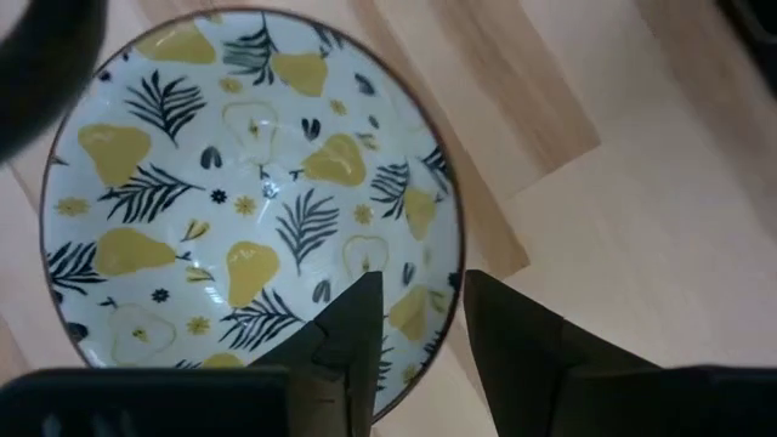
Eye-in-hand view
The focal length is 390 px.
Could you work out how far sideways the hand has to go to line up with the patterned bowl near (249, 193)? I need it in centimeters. The side-to-side move that centers the gripper on the patterned bowl near (249, 193) is 6.6 cm to the left.
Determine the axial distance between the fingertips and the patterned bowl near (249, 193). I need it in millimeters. The forward offset of the patterned bowl near (249, 193) from the gripper's fingertips along the tool axis is 53 mm.
